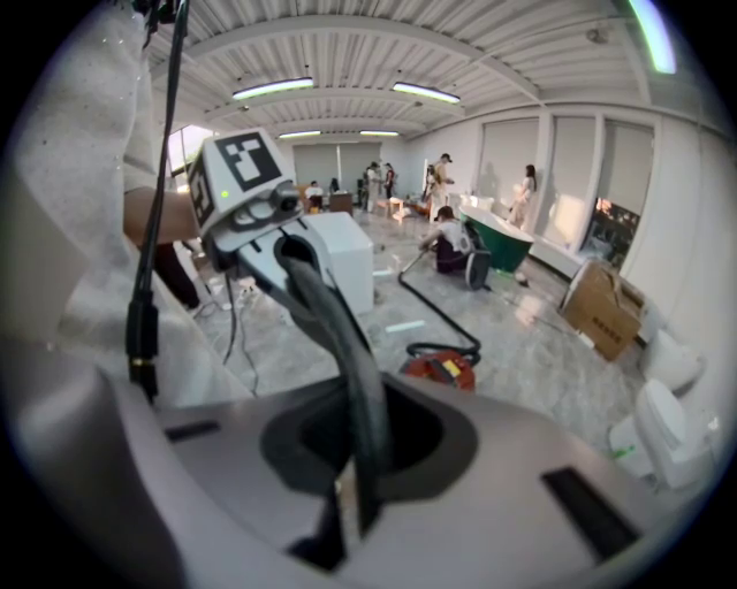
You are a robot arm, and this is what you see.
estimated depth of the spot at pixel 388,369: 1.02 meters.
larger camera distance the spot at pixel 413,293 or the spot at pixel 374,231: The spot at pixel 374,231.
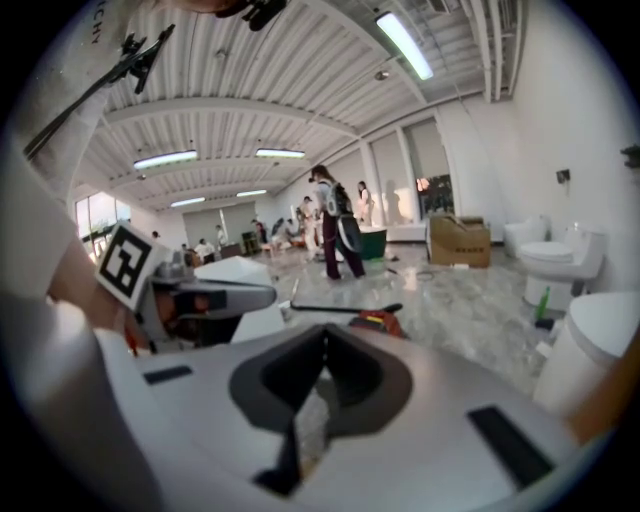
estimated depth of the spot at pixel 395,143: 2.76 meters.
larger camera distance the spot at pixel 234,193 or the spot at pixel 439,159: The spot at pixel 234,193.
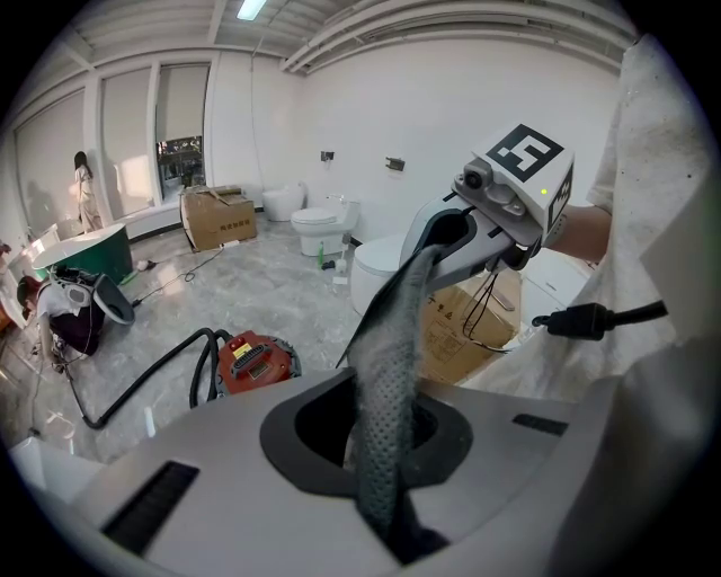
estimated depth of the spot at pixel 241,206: 1.62 meters.
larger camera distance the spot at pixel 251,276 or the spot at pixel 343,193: The spot at pixel 343,193.
